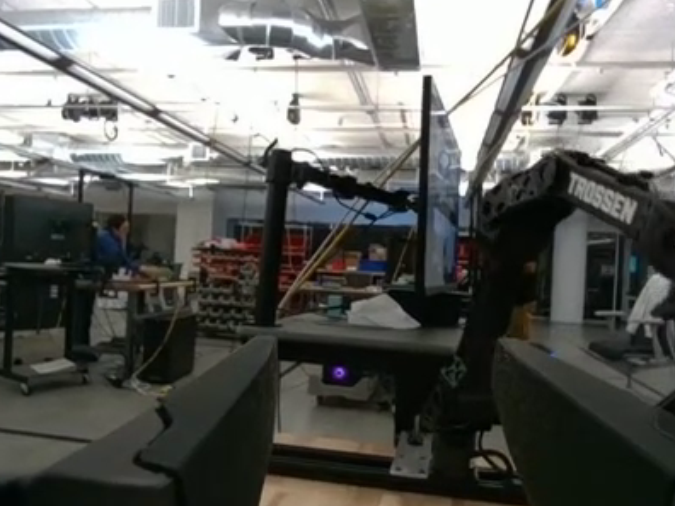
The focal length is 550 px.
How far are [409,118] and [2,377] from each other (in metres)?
3.77

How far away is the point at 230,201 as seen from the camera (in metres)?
5.19

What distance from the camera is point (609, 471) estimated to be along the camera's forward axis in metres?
0.07

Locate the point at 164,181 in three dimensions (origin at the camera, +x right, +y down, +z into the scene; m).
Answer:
(-1.614, -0.666, 5.153)

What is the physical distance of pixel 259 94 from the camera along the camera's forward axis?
481.7 cm

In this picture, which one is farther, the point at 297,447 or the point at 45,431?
the point at 45,431

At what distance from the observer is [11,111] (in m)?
4.98

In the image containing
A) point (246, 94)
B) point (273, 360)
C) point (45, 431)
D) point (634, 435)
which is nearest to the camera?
point (634, 435)

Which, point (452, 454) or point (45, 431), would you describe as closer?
point (452, 454)

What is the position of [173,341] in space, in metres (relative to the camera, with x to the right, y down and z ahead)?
(-1.171, 0.631, 3.909)

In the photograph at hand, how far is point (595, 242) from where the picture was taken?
4.53m

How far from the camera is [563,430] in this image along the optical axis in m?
0.08

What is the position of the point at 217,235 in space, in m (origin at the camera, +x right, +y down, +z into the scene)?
(-1.129, -0.158, 5.190)

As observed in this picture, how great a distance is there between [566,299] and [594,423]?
4830 mm

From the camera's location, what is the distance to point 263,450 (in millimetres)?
91

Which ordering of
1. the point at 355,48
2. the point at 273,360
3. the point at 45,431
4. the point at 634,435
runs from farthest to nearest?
the point at 355,48, the point at 45,431, the point at 273,360, the point at 634,435

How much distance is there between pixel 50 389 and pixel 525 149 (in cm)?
409.8

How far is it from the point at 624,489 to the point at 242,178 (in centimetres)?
529.8

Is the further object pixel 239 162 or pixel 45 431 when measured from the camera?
pixel 239 162

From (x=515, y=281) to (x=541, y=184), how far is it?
0.433 feet

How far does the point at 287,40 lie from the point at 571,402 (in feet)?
12.14

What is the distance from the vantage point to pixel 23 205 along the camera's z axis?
13.617 ft

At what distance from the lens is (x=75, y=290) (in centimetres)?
397.0
